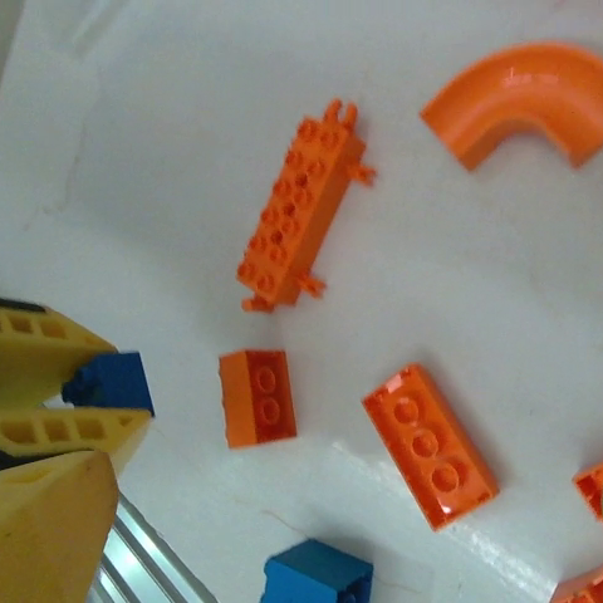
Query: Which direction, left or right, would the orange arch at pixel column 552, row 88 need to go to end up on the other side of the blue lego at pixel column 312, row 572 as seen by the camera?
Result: left
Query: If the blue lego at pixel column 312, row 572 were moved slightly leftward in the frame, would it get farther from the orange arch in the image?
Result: yes
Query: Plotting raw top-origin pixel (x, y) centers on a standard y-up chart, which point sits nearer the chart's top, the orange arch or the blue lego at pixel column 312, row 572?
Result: the blue lego
